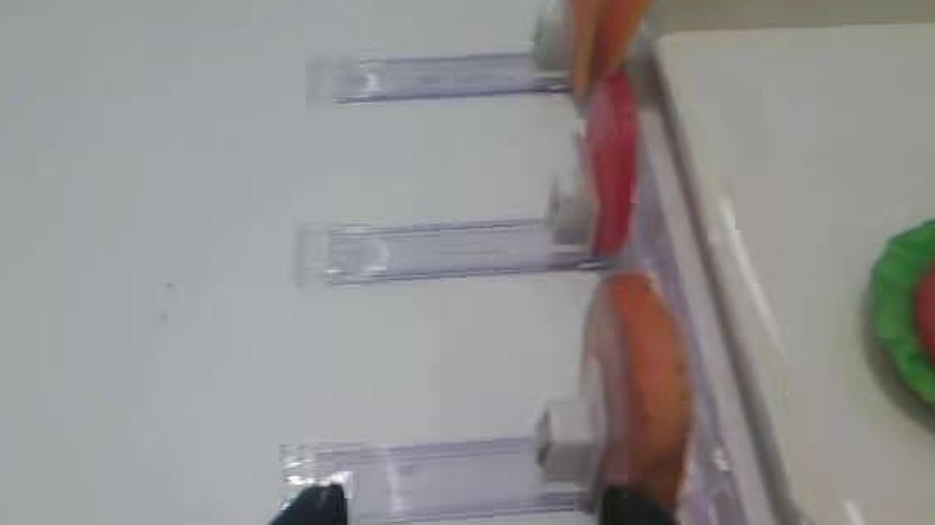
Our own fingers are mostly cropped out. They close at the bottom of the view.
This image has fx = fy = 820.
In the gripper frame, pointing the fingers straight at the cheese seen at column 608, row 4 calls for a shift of 7.6 cm right and 7.0 cm up.
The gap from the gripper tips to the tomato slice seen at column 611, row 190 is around 25.8 cm.
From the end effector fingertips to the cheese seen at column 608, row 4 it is 37.6 cm.
